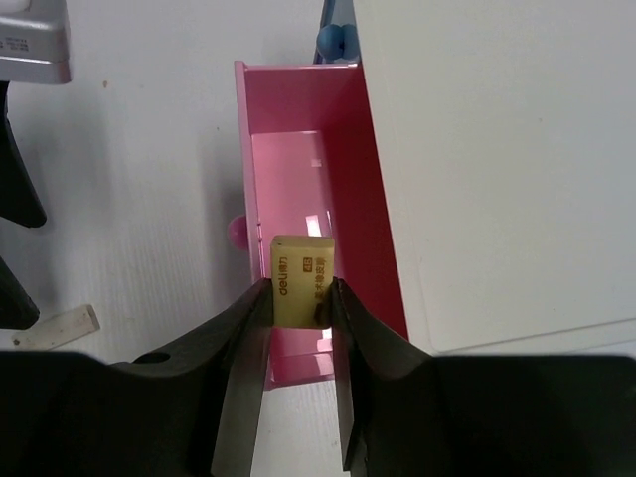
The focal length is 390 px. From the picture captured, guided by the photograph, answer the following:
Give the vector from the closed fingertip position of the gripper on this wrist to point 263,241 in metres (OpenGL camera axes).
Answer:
(-0.027, 0.018, -0.086)

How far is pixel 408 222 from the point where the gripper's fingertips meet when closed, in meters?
0.062

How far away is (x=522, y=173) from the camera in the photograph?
19.0 centimetres

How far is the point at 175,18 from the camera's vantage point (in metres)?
0.348

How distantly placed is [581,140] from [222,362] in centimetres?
21.1

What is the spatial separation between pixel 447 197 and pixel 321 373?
0.408 feet

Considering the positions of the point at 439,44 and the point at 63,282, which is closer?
the point at 439,44

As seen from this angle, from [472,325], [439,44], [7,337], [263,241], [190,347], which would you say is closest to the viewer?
[190,347]

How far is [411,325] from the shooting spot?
0.170 m

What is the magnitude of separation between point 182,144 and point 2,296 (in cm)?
17.9

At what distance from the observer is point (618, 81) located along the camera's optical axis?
0.677ft

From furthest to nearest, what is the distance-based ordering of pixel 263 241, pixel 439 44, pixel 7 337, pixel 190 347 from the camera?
pixel 7 337 → pixel 263 241 → pixel 439 44 → pixel 190 347

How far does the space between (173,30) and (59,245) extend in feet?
0.693

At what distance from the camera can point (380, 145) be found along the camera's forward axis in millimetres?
181

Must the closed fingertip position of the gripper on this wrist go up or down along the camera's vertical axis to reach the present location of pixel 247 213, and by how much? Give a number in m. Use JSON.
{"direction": "up", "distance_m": 0.031}

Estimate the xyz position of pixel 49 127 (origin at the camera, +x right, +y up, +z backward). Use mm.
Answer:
(-221, 96, -316)

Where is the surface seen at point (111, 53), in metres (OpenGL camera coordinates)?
(-0.179, 0.166, -0.334)

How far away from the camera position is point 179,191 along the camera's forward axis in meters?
0.324

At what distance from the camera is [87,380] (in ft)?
0.113

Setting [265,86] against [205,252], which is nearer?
[265,86]

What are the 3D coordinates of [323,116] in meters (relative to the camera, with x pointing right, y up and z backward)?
(0.003, 0.077, -0.236)

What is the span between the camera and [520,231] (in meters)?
0.185

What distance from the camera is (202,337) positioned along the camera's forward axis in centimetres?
8.8

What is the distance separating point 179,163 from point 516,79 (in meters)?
0.255

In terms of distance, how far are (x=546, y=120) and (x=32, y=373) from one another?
0.747 ft

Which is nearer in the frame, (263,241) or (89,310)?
(263,241)

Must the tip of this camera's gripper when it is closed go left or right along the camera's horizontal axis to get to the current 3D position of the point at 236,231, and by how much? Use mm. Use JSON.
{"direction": "left", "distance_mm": 37}
